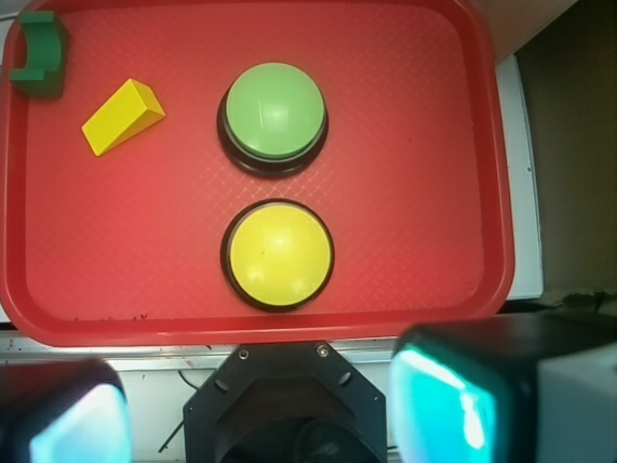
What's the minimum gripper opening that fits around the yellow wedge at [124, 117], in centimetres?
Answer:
I'd put it at 3.5 cm.
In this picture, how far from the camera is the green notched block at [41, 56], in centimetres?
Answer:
28.3 cm from the camera.
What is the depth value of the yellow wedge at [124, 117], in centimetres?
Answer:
Somewhere near 27.8 cm.
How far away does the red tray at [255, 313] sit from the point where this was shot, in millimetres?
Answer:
Its depth is about 286 mm.
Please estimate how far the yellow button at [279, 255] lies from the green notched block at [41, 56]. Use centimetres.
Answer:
I get 26.1 cm.
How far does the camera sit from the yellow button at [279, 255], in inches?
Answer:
It's roughly 9.9 in from the lens.
